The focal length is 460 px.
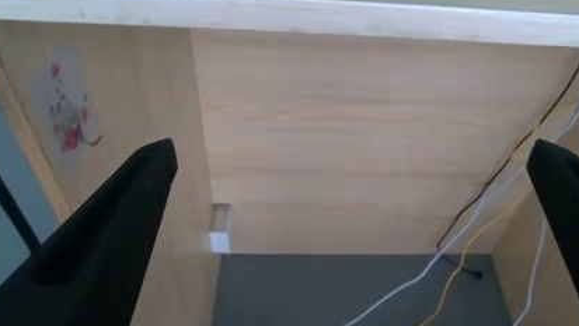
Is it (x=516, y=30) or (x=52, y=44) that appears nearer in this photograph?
(x=516, y=30)

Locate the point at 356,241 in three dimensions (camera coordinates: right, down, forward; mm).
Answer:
(167, 200, 1147)

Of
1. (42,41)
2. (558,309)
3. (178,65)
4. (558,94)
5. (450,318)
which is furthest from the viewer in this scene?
(450,318)

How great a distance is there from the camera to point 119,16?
238 millimetres

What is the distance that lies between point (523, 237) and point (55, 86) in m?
1.009

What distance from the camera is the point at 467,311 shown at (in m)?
1.077

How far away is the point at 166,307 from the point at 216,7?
529mm

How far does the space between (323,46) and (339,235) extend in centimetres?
52.8

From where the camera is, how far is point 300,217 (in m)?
1.070

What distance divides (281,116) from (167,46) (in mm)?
283

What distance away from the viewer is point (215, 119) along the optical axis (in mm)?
853

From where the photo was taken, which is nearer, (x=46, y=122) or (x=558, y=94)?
(x=46, y=122)

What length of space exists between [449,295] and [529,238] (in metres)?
0.236

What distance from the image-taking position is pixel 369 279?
1.123 metres

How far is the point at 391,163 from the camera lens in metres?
0.946

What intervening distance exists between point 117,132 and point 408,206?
74.2 cm

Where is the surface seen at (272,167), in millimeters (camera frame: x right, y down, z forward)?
(-35, 11, 946)

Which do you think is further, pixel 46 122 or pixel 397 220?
pixel 397 220

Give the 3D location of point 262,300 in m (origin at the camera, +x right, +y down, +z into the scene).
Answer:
(-0.063, 0.326, 1.086)

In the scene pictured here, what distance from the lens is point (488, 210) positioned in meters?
1.055

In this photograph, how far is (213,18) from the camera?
0.236 metres

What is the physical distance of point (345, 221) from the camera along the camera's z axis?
3.569ft

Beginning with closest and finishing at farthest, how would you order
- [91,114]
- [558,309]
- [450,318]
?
[91,114], [558,309], [450,318]
